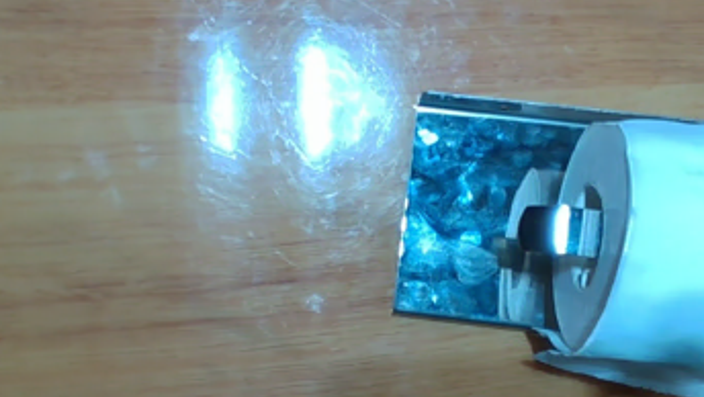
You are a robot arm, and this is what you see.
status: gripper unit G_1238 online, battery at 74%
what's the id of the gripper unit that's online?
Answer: the gripper unit's id is G_1238.
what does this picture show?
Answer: it shows a flat reflective piece next to a pale cylinder-like object on the right, with a wood-grain surface behind them and two bright spots of light on it.
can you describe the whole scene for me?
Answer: a brown wood-grain surface fills most of the view, with two bright bluish-white glare patches near the top. on the right there's a smudged, mirror-like square plate beside a pale rounded object with a round end and a small shiny piece in the middle.
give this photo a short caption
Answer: a shiny square plate and a pale rounded object rest over a wood-grain surface lit by bright glare.
Tell me the distance from the viewpoint to the spot at pixel (645, 93). Report lengths in cm. Digits only.
Answer: 43.1
